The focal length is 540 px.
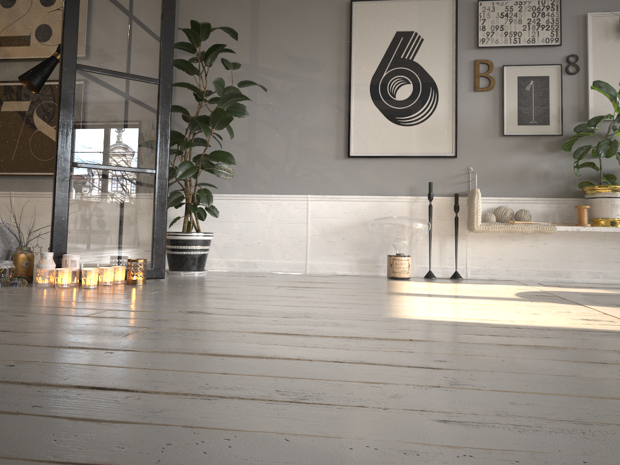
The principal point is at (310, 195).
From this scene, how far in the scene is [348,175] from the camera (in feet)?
13.4

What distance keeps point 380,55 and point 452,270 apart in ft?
5.60

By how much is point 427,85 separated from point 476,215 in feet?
3.51

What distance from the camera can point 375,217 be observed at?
159 inches

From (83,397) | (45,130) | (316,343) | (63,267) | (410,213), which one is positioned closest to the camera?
(83,397)

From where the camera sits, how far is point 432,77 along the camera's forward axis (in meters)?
4.03

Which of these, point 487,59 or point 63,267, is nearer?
point 63,267

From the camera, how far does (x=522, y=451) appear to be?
0.77 meters

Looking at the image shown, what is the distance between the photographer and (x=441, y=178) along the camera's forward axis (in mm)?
3996

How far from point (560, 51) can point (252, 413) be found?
3864 millimetres

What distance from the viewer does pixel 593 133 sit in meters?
3.67

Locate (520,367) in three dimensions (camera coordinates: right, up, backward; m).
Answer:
(0.50, -0.41, -1.28)

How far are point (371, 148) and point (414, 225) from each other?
784 millimetres

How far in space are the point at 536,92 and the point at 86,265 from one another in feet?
10.7

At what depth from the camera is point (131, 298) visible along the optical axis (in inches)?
93.6

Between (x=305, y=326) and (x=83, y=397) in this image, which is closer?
(x=83, y=397)

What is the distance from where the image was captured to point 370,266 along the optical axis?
13.1 feet

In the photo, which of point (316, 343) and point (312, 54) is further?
point (312, 54)

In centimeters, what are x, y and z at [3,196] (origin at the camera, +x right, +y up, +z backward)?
(-257, 0, -449)

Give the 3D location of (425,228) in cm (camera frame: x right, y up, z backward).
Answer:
(78, -22, -362)

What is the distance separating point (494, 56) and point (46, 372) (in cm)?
373

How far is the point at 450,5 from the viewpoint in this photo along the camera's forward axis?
405cm

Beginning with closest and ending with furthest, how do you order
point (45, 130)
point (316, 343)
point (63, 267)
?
point (316, 343)
point (63, 267)
point (45, 130)
